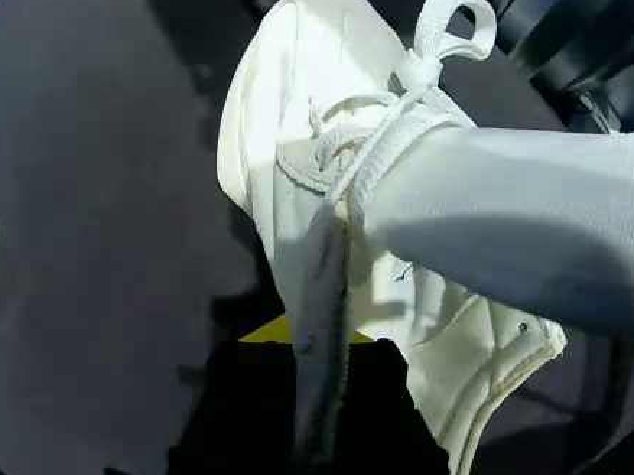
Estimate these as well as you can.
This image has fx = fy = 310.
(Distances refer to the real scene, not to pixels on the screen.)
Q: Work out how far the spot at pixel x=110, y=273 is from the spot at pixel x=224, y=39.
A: 240 millimetres
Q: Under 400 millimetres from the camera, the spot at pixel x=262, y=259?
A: Yes
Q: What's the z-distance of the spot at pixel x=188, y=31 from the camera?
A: 241 millimetres
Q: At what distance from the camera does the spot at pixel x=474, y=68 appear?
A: 270 millimetres
